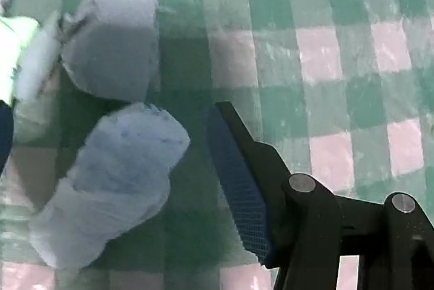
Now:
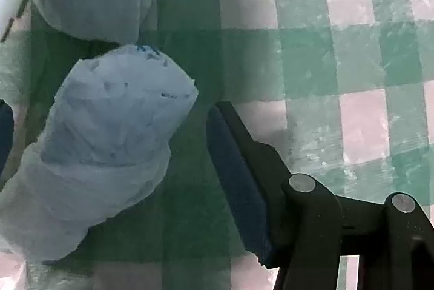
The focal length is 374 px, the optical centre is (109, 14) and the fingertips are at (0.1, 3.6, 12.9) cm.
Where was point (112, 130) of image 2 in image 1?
[127, 166]
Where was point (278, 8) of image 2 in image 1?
[258, 70]
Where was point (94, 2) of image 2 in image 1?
[112, 69]
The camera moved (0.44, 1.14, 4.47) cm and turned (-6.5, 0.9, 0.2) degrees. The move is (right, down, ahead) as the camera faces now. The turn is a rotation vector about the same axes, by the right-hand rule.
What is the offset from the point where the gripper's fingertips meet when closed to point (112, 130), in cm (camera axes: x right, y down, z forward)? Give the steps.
In image 1: (127, 166)
Lens distortion: too large to triangulate
Depth ~ 10.4 cm
Right of the camera = (x - centre x) * depth / focal length = (112 - 109) * 10.4 / 374 = 0.1 cm
Down from the camera = (y - centre y) * depth / focal length = (130 - 14) * 10.4 / 374 = 3.2 cm
Offset = (right, down, depth) - fingertips = (0.1, 3.2, 10.4) - (0.1, 3.6, 12.9) = (0.0, -0.4, -2.5) cm
Between the fingers? yes
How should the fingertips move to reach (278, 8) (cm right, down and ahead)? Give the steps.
In image 1: (258, 70)
Lens distortion: significant, but it mostly cancels in the depth
Without the rotation = (258, 70) rotated by (6.5, -0.9, -0.2) degrees = (250, 26)
Parallax in x = 250 - 278 = -28 px
Pixels from centre = 250 - 109 = 141 px
Depth = (focal length * move right - pixels from centre * move ahead) / parallax = (374 * 0.44 - 141 * 4.47) / (-28) = (164.56 - 630.27) / (-28) = -465.71 / (-28) = 16.6 cm
Right of the camera ~ 8.1 cm
Down from the camera ~ -0.3 cm
Offset = (right, down, depth) - fingertips = (8.1, -0.3, 16.6) - (0.1, 3.6, 12.9) = (8.0, -3.9, 3.7) cm
Between the fingers? no
